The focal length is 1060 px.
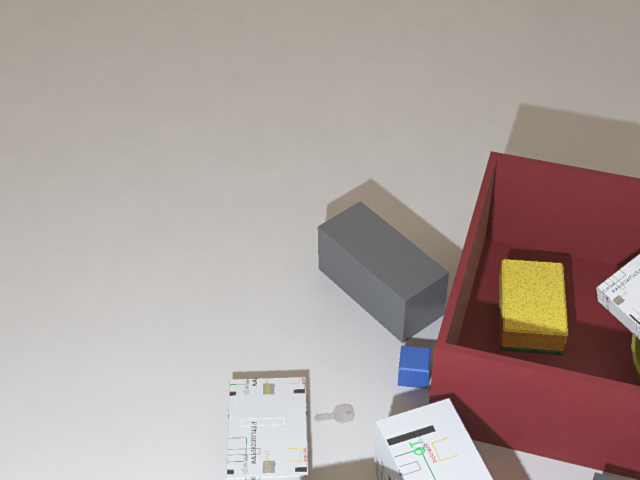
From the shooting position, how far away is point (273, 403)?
961 mm

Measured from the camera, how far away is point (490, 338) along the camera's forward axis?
1.040 metres

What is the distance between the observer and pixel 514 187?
3.518ft

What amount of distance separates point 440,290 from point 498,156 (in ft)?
0.483

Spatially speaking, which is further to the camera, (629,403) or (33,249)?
(33,249)

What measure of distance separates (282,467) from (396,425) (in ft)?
0.365

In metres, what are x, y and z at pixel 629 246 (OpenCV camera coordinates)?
(0.318, 0.007, 1.083)

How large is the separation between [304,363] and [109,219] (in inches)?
11.69

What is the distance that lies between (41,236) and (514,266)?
50.8cm

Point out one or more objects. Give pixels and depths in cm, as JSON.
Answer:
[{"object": "block", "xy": [382, 271], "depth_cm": 102.2}]

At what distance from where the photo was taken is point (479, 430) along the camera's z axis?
0.949 meters

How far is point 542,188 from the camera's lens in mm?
1063

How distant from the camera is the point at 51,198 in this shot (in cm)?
119.3

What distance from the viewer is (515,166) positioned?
1053 mm

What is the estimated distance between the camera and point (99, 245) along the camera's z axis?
44.89 inches

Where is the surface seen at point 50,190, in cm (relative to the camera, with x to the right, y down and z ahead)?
(-30.7, -5.6, 120.2)

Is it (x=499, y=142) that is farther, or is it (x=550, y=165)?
(x=499, y=142)
